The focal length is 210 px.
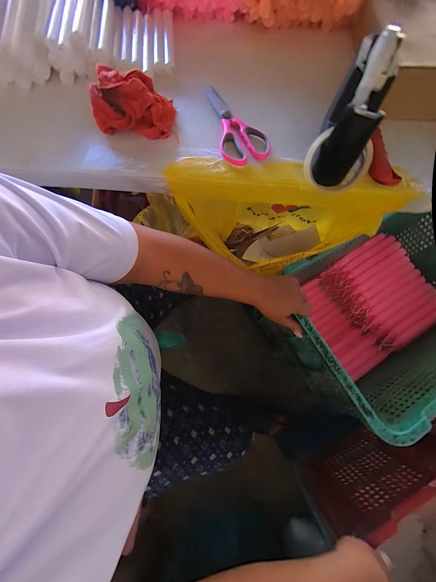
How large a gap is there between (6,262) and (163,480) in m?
0.435

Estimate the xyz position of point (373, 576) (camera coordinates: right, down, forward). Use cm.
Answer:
(20.6, 37.7, 27.4)

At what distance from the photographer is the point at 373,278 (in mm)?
607

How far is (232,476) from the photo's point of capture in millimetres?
986

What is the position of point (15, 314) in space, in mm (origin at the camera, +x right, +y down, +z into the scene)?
(-142, 16, 145)

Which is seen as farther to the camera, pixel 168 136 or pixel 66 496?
pixel 168 136

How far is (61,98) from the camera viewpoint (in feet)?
1.393

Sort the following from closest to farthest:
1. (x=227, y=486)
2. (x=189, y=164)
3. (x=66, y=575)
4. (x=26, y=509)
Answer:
1. (x=26, y=509)
2. (x=66, y=575)
3. (x=189, y=164)
4. (x=227, y=486)

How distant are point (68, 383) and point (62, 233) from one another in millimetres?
136

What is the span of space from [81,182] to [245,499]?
4.114 feet

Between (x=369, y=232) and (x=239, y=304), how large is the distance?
67.9cm

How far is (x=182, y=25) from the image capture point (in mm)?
493

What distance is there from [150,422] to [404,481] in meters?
0.541

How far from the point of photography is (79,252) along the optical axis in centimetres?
21.3

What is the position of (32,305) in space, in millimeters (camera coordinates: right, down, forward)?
(-139, 11, 155)

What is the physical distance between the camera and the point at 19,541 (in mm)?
117

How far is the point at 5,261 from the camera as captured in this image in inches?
5.78

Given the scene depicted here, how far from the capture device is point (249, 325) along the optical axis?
1.001m

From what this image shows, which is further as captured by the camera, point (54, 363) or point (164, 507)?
point (164, 507)

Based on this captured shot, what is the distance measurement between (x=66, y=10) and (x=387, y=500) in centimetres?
119.2

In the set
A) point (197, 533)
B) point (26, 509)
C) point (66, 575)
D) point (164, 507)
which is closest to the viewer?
point (26, 509)

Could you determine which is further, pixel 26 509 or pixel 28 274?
pixel 28 274

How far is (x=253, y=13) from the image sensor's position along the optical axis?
441 millimetres
